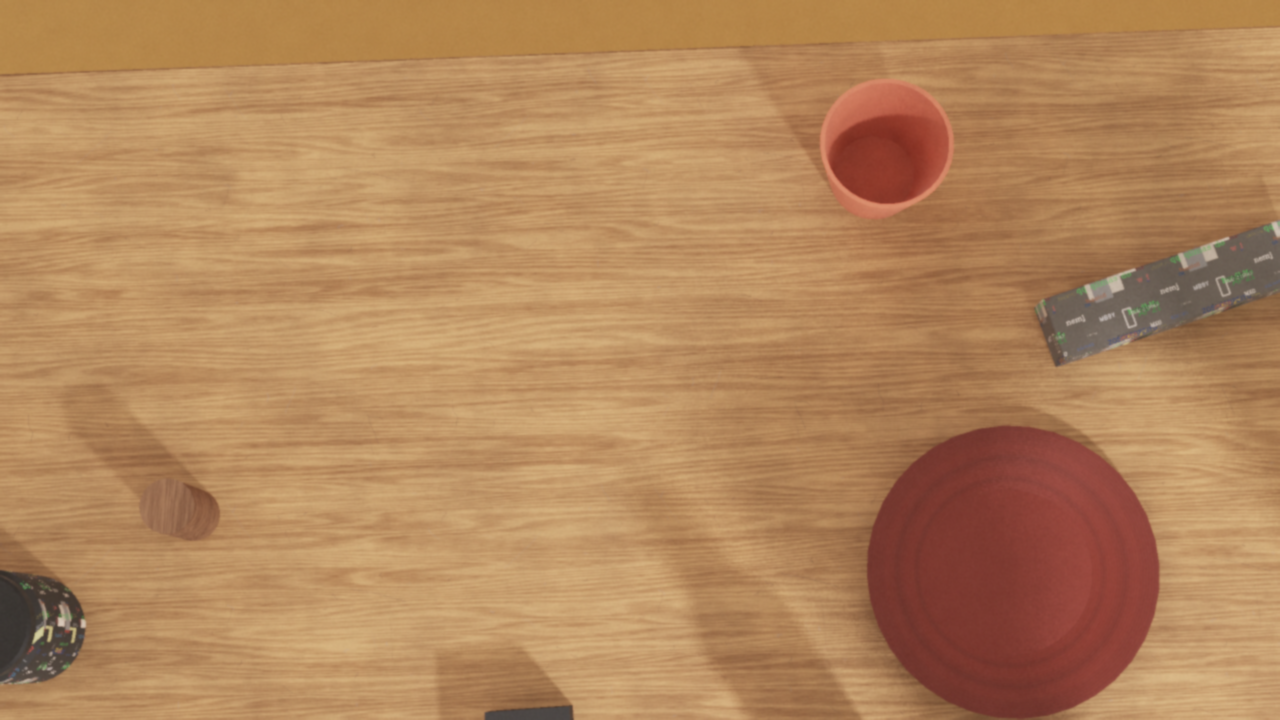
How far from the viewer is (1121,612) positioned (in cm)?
145.7

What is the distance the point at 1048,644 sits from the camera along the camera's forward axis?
4.803 ft

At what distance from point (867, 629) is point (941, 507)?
0.325ft

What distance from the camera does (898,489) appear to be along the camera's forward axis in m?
1.466

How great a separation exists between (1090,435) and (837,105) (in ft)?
0.971

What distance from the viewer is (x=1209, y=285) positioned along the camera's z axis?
146.4cm

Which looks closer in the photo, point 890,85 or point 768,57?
point 890,85

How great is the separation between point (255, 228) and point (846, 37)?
93.0cm

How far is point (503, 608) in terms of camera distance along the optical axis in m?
1.477

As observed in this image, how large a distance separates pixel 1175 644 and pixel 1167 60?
0.416 metres

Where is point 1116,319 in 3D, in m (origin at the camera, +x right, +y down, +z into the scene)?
(0.328, -0.028, 1.462)

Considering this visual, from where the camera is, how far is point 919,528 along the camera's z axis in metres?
1.472

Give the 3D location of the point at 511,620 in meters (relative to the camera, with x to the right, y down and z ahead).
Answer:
(-0.089, 0.181, 1.476)

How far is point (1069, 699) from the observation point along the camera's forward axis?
1.444 meters

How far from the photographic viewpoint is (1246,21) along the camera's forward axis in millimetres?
2260

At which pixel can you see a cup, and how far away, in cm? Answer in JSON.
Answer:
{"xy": [885, 147], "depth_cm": 151.6}
